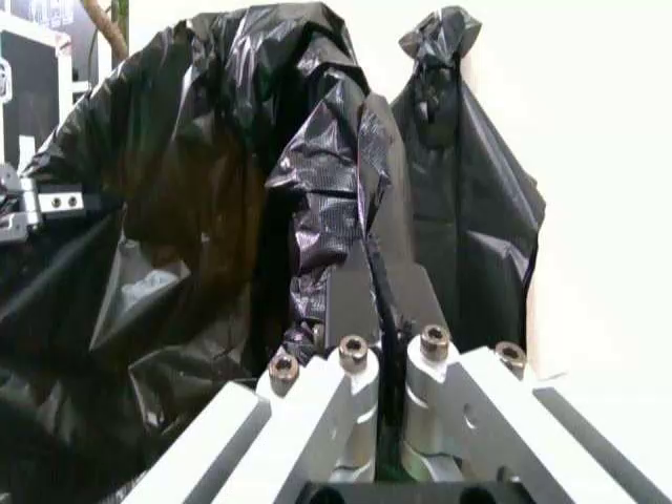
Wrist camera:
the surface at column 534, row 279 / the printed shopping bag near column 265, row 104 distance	not found
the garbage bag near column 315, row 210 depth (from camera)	15.5 cm
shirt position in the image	not in the image
